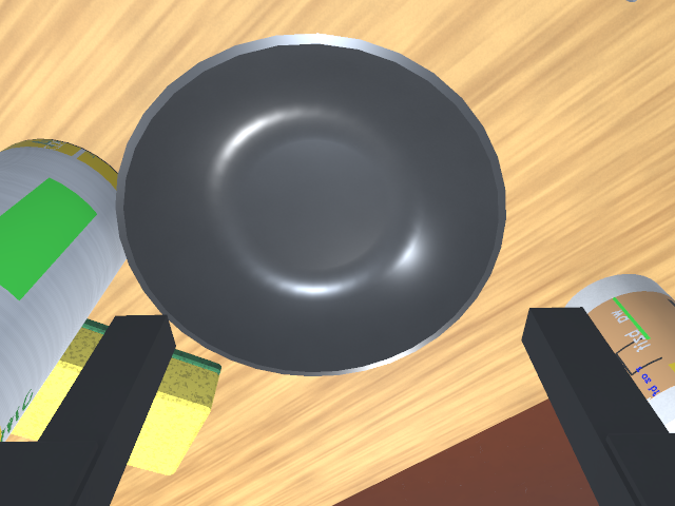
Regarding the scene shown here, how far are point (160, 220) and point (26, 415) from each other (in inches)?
5.40

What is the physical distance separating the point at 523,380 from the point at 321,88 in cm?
21.3

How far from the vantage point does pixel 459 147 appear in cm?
17.9

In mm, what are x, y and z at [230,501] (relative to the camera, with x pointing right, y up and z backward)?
(-80, -185, -346)

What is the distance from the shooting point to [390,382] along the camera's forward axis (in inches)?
11.07

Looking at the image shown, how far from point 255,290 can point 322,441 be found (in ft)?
0.45

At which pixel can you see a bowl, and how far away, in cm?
[310,205], 21.2 cm

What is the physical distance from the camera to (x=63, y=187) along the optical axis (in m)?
0.17

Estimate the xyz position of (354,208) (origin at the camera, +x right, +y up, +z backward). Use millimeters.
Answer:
(8, 21, -213)

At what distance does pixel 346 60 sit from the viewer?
0.16 metres

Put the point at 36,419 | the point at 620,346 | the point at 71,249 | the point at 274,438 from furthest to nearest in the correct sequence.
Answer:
the point at 274,438 > the point at 36,419 > the point at 620,346 > the point at 71,249

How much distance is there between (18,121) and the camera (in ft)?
0.63

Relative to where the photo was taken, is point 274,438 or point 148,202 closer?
point 148,202

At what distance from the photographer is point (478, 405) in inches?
11.59

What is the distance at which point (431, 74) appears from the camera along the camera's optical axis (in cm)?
15.5

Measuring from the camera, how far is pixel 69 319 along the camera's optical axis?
154 mm

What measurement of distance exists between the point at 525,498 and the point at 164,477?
5.244 ft

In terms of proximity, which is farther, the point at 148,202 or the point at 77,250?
the point at 148,202
